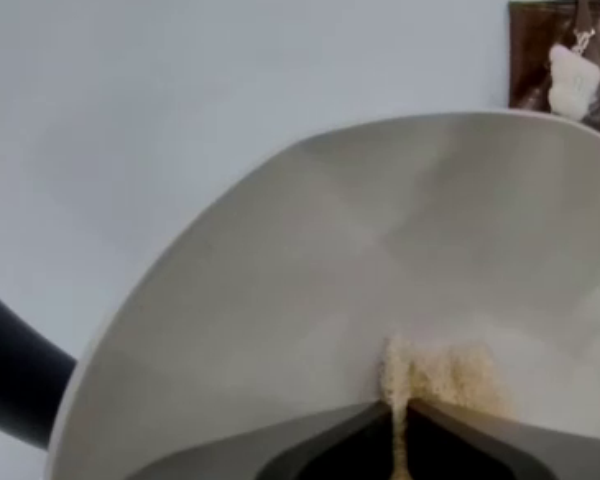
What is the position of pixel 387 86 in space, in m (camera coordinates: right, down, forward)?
(0.060, -0.125, 0.180)

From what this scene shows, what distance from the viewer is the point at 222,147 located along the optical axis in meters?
0.154

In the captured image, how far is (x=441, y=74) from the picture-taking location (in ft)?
0.634

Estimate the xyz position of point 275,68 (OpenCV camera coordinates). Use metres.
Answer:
(-0.021, -0.104, 0.148)

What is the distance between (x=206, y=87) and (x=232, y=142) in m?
0.034

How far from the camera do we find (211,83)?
13.8 centimetres

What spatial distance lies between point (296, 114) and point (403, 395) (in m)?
0.174

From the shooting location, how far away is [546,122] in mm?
63

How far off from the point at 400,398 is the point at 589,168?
136mm

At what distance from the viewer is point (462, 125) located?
0.262 ft

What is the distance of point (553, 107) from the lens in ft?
0.529

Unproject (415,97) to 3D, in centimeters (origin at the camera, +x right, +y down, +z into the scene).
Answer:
(9.1, -13.0, 19.3)

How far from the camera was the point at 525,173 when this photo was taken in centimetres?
7.7

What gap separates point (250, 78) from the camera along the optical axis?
0.476 feet

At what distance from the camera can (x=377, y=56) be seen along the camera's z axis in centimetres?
16.7

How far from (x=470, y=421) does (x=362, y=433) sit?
39 mm

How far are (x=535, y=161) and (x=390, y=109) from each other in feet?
0.459

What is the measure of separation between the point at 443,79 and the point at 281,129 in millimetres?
165
